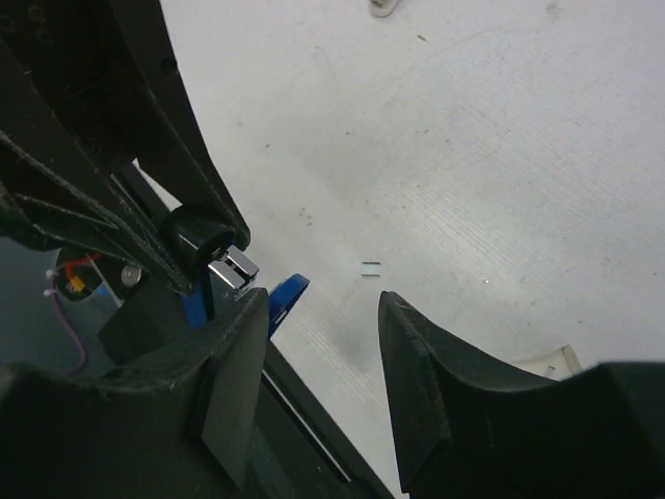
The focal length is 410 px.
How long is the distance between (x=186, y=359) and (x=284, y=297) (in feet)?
0.27

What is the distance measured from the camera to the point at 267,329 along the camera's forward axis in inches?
6.08

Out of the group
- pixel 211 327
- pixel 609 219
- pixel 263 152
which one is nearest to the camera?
pixel 211 327

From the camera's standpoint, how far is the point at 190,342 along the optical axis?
93 millimetres

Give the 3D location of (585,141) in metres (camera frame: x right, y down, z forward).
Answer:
(0.231, -0.096, 0.367)

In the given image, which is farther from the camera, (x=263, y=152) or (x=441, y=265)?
(x=263, y=152)

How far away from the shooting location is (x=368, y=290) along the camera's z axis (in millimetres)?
404

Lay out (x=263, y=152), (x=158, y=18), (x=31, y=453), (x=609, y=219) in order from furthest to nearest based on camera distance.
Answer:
(x=263, y=152)
(x=609, y=219)
(x=158, y=18)
(x=31, y=453)

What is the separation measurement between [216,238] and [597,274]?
32.4 cm

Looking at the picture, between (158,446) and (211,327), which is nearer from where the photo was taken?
(158,446)

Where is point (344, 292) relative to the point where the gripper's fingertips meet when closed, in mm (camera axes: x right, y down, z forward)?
(17, 26, 263)

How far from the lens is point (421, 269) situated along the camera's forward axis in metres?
0.39

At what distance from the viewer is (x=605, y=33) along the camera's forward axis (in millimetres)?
381

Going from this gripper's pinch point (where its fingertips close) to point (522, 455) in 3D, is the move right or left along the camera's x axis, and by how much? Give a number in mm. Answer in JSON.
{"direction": "right", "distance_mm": 26}

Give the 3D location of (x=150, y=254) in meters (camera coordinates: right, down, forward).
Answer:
(-0.072, 0.002, 0.162)

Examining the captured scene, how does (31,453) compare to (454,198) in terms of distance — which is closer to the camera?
(31,453)

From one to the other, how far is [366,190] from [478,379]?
0.37 metres

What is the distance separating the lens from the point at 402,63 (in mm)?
444

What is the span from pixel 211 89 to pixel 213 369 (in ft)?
1.71

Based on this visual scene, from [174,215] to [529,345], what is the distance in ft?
1.02

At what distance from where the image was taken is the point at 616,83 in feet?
1.21

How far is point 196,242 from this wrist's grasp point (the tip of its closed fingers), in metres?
0.06

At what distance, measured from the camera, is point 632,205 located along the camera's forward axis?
0.34 metres

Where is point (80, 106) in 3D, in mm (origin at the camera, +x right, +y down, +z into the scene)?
(-95, -54, 155)

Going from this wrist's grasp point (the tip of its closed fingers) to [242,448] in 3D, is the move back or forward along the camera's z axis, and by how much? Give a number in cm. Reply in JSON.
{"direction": "back", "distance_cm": 4.2}

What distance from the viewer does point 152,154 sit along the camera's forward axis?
0.589 ft

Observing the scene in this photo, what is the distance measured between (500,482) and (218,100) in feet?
1.77
